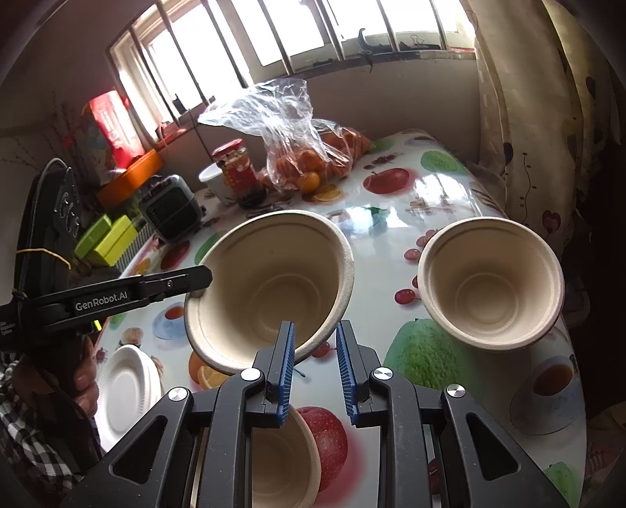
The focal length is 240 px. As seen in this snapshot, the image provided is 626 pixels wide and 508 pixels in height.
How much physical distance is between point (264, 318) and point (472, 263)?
198 millimetres

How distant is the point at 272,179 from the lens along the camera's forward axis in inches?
17.40

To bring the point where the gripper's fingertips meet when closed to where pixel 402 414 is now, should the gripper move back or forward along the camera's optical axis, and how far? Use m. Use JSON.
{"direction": "back", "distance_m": 0.072}

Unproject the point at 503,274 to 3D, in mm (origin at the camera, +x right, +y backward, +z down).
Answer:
(182, -177, 8)

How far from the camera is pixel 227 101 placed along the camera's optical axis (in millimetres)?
403

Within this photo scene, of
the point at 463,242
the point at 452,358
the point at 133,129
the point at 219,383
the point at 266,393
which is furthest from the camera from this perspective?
the point at 133,129

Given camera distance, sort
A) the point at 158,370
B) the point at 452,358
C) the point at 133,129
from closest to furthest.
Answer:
1. the point at 452,358
2. the point at 158,370
3. the point at 133,129

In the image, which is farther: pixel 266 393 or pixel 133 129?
pixel 133 129

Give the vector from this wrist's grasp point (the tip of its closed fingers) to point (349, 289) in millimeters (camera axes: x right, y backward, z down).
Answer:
(19, -4, -23)

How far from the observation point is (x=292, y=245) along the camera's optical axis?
19.7 centimetres

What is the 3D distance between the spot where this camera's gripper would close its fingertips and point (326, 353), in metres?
0.10

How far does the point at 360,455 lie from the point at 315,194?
39.1 centimetres

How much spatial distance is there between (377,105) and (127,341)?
749 millimetres

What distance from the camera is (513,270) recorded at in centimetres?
16.7

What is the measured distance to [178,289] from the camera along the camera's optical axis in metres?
0.15

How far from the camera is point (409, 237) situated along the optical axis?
0.27m

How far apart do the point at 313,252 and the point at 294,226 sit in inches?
1.06

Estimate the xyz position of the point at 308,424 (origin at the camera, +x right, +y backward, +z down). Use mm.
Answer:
(-3, -171, 133)

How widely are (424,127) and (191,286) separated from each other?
0.64m

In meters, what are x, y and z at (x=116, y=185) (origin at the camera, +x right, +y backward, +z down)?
(-0.641, -0.560, -0.264)

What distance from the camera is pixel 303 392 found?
193mm

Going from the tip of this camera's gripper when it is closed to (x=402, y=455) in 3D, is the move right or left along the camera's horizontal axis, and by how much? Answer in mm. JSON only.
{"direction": "right", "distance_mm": 21}

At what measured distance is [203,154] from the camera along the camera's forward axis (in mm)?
682

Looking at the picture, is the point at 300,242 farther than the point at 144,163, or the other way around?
the point at 144,163

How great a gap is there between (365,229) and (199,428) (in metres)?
0.29

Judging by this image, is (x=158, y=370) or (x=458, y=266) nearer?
(x=458, y=266)

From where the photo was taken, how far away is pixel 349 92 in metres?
0.48
